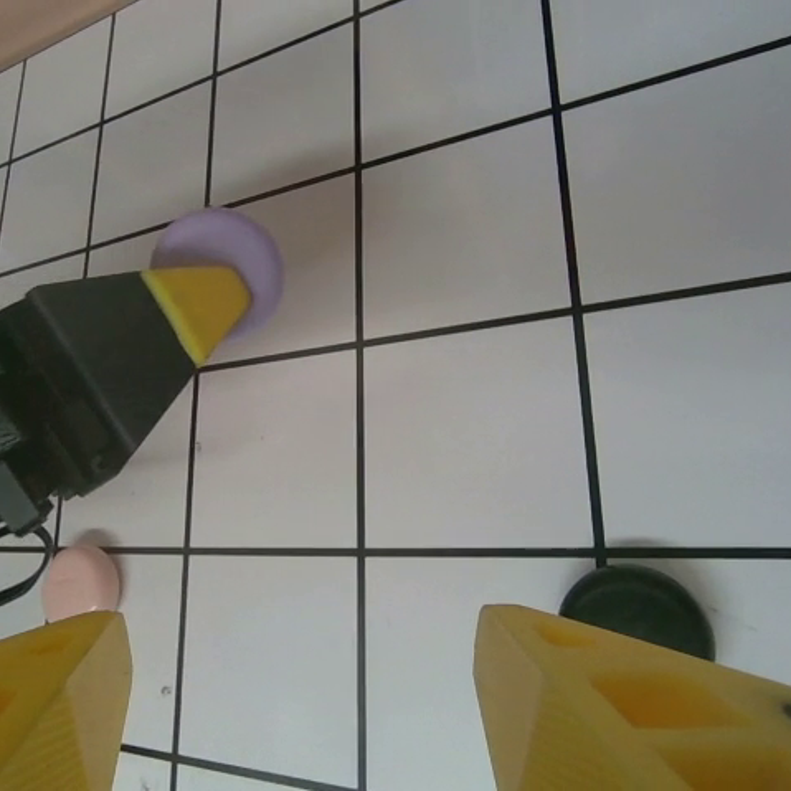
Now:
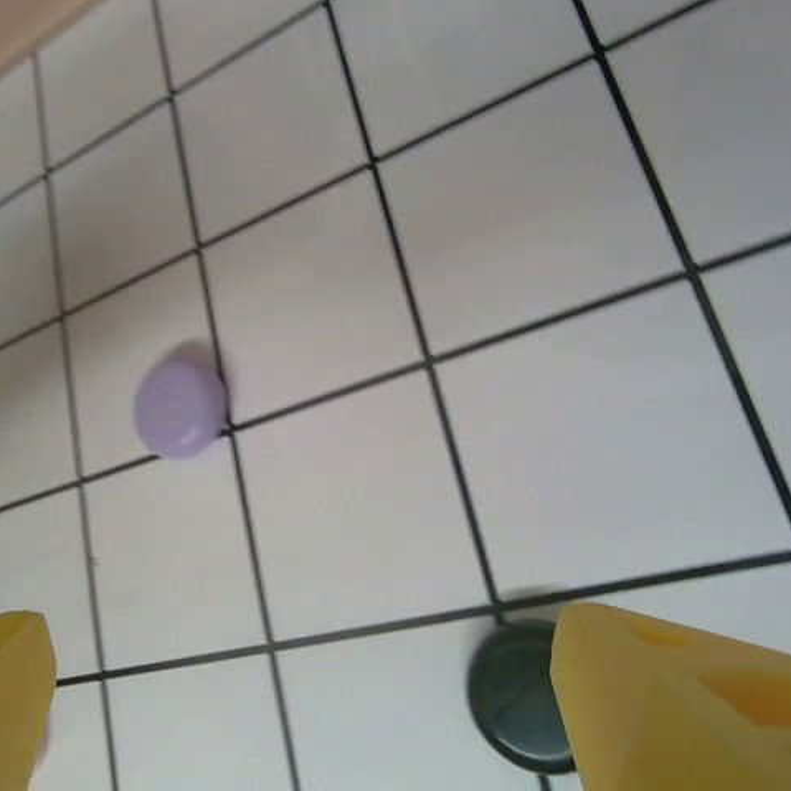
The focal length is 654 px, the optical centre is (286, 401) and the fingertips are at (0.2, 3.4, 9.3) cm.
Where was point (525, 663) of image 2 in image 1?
[623, 603]
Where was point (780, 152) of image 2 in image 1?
out of view
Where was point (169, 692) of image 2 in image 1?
[249, 578]
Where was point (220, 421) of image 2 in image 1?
[349, 335]
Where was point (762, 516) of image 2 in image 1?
out of view
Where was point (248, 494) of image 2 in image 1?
[364, 413]
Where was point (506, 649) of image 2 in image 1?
[603, 589]
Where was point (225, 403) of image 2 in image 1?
[358, 317]
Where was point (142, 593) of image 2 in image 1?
[239, 483]
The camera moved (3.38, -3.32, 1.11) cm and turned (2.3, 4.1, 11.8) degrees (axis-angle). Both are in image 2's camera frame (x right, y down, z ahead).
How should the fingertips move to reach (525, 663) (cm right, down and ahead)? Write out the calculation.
In image 1: (623, 603)
Lens distortion: small
Without the rotation = (623, 603) rotated by (-2.3, -4.1, -11.8) degrees = (605, 557)
Disparity in y = 557 - 663 = -106 px
Pixels from centre = 557 - 401 = 156 px
Depth = (focal length · move down - pixels from centre · move ahead) / disparity = (654 · (-3.32) - 156 · 1.11) / (-106) = (-2171.28 - 173.16) / (-106) = -2344.44 / (-106) = 22.1 cm
Right of the camera = (x - centre x) · depth / focal length = (525 - 286) · 22.1 / 654 = 8.1 cm
Down from the camera = (y - centre y) · depth / focal length = (663 - 401) · 22.1 / 654 = 8.9 cm
From the fingertips = (right, down, depth) - fingertips = (8.1, 8.9, 22.1) - (0.2, 3.4, 9.3) = (7.9, 5.5, 12.8) cm
Between the fingers? no
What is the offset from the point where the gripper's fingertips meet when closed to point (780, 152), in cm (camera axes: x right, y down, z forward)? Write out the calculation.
In image 1: out of view, so can't triangulate
Depth by eye ≈ 22.5 cm
Right of the camera ≈ 17.2 cm
Down from the camera ≈ -8.7 cm
From the fingertips = (right, down, depth) - fingertips = (17.2, -8.7, 22.5) - (0.2, 3.4, 9.3) = (17.0, -12.1, 13.2) cm
Between the fingers? no
